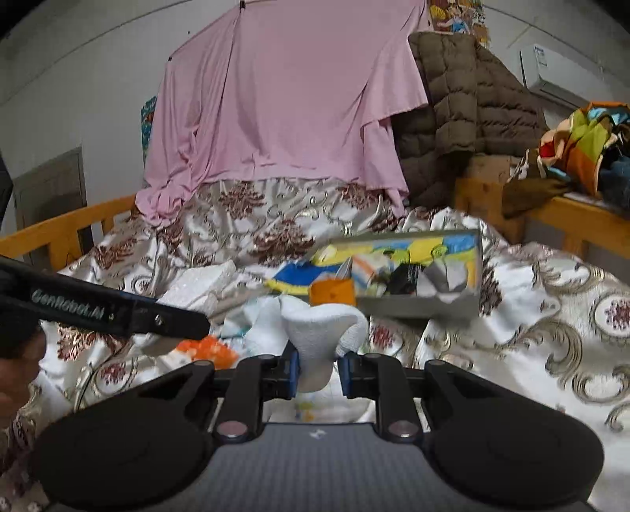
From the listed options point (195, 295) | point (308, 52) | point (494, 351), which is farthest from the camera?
point (308, 52)

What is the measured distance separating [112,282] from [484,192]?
0.864 m

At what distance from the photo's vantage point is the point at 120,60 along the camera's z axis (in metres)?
0.993

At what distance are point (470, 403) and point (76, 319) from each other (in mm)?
140

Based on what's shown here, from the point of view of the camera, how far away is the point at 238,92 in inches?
41.94

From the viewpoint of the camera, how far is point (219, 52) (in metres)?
1.004

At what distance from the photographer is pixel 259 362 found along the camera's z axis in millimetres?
92

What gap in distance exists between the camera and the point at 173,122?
1091mm

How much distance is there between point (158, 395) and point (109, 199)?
66.87 inches

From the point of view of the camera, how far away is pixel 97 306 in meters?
0.095

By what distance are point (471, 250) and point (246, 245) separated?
0.508 metres

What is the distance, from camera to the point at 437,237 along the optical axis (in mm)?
561

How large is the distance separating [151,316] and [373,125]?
929 mm

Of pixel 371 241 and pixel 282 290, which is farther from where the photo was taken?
pixel 371 241

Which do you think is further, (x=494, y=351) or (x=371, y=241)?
(x=371, y=241)

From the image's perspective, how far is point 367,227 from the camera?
78.5cm

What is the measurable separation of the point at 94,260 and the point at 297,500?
0.691 meters

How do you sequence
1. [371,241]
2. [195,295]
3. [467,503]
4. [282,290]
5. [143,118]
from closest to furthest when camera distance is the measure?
[467,503] < [195,295] < [282,290] < [371,241] < [143,118]

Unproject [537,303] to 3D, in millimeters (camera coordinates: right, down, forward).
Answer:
(266, 36, 283)

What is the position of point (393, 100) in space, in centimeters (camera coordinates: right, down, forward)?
(24.2, -56.7, 81.4)

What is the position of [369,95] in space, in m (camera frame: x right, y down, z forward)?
(0.175, -0.622, 0.874)

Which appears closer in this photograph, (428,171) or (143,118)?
(428,171)

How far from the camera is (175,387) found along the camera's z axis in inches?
3.00
